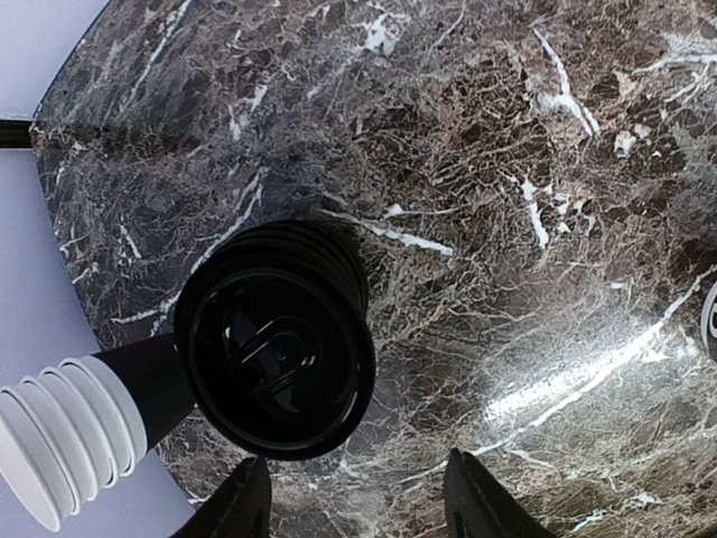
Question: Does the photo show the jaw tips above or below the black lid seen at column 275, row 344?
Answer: below

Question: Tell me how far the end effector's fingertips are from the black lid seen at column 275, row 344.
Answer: 8.6 cm

